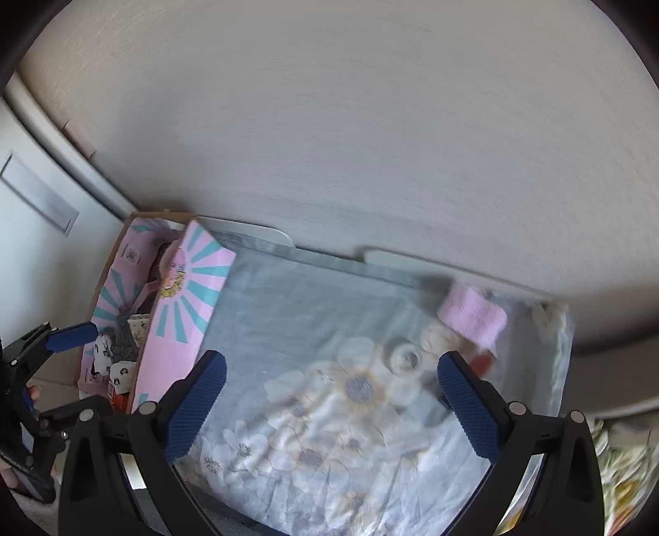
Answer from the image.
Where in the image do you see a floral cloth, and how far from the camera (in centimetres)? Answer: (312, 445), 24.9 cm
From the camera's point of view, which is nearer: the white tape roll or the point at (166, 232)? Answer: The white tape roll
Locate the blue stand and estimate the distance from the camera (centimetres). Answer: Not found
